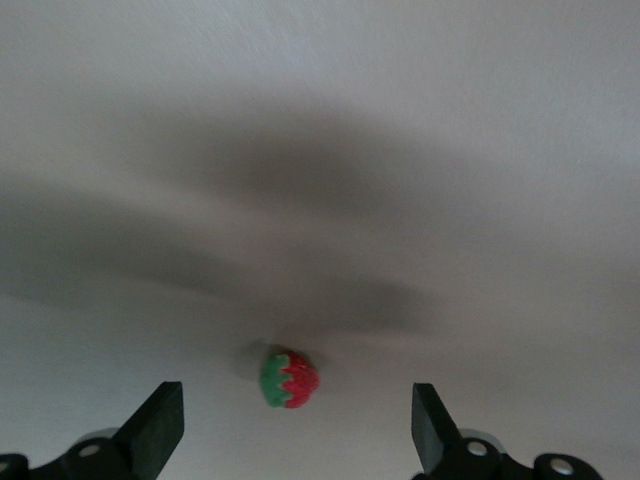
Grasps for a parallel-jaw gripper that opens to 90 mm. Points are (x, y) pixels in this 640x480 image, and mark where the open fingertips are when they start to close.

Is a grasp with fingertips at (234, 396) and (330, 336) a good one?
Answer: Yes

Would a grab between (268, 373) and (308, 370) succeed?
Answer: No

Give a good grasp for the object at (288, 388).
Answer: [[241, 374], [334, 368]]

